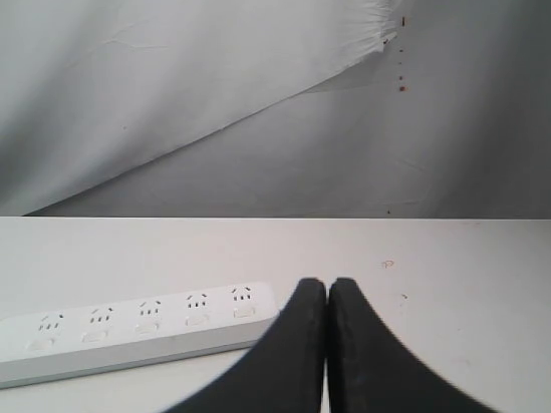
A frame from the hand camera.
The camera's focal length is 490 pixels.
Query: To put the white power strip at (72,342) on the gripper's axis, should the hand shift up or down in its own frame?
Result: down
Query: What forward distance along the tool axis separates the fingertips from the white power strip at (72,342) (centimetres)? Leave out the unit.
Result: 24.0
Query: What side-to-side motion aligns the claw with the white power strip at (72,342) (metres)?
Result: left: 0.199
